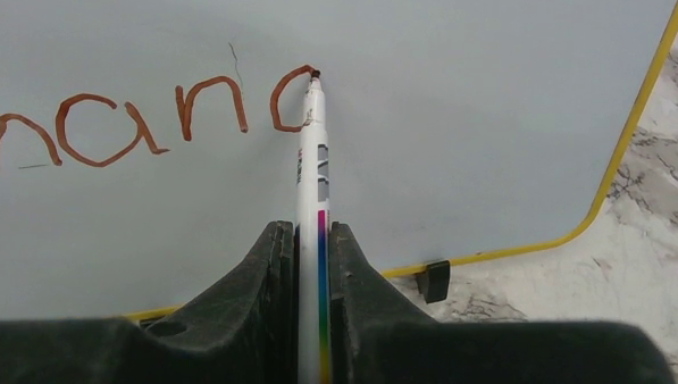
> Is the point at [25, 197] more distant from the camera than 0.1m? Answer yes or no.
yes
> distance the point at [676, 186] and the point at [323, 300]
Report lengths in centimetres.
33.8cm
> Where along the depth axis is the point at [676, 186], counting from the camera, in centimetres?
35.1cm
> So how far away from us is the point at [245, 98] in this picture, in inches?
7.7in
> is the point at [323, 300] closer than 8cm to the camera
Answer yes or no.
no
